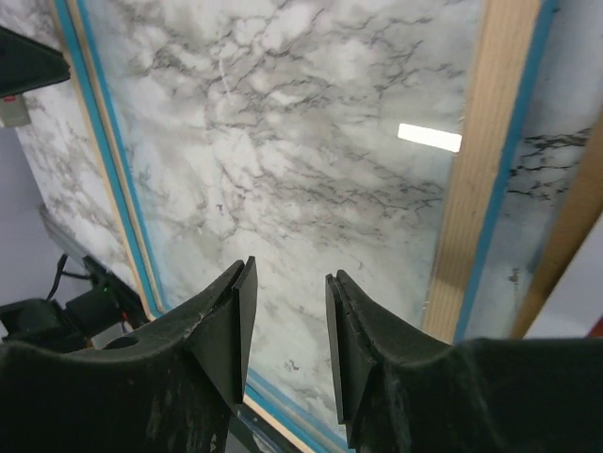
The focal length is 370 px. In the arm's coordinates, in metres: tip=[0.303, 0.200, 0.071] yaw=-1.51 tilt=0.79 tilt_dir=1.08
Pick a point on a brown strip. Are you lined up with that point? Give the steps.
Brown strip: pixel (577, 227)
Going straight down, the gripper lands at: (367, 226)
Error right in the picture ≈ 0.083 m
Error up in the picture ≈ 0.027 m
Picture right, in the arm's axes = (cos(yaw), sin(yaw)) = (cos(-1.51), sin(-1.51)) = (0.061, -0.998)
Picture up, in the arm's axes = (-sin(yaw), cos(yaw)) = (0.998, 0.061)
Move = error right × picture right + error up × picture up = 0.083 × (0.061, -0.998) + 0.027 × (0.998, 0.061) = (0.032, -0.081) m
Goal = tip + move = (0.303, 0.200) + (0.032, -0.081) = (0.335, 0.119) m
Distance to move = √(0.032² + (-0.081)²) = 0.087 m
Lined up (within 0.02 m)? 0.087 ≥ 0.02, so no
